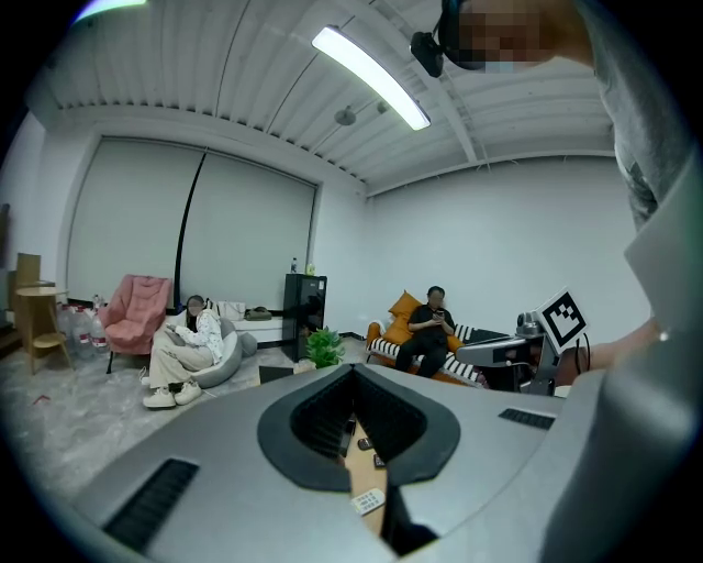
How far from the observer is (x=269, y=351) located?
2.007 meters

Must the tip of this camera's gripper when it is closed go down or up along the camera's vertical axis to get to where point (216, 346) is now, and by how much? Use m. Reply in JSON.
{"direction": "down", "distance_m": 0.499}

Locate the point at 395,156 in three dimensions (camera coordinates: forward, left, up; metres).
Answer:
(2.061, -0.678, 1.885)

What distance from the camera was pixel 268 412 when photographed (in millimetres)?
58

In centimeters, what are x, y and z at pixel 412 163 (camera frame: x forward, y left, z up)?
(212.6, -95.1, 184.7)

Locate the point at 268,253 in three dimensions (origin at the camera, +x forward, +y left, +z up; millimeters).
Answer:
(2167, 1136, 429)

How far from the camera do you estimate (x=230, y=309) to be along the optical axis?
1.796m

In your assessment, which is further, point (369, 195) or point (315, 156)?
point (369, 195)

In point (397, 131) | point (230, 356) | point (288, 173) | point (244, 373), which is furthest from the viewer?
point (288, 173)

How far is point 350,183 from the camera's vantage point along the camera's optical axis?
8.874 ft

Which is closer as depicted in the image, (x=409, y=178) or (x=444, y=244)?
(x=444, y=244)

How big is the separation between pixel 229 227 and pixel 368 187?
249.7 centimetres

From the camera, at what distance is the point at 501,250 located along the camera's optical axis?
150.2 cm

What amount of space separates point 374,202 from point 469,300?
2377 mm

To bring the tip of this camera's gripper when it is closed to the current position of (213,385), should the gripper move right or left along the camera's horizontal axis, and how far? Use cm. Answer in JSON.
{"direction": "left", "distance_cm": 119.1}

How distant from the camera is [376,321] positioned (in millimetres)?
2053

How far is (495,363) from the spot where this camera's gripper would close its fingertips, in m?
0.198

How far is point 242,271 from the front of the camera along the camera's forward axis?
1.958 meters

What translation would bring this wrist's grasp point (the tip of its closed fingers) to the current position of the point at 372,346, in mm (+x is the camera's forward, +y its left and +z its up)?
(1814, -267, -704)

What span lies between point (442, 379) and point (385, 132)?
2.814 m

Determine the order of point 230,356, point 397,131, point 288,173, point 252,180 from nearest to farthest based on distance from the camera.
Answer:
point 230,356, point 397,131, point 252,180, point 288,173

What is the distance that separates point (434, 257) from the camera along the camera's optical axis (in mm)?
2129

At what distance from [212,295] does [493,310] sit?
3.359m

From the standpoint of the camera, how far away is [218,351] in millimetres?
1170

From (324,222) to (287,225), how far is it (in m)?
0.575

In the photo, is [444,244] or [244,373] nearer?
[244,373]

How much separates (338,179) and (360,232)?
3.308ft
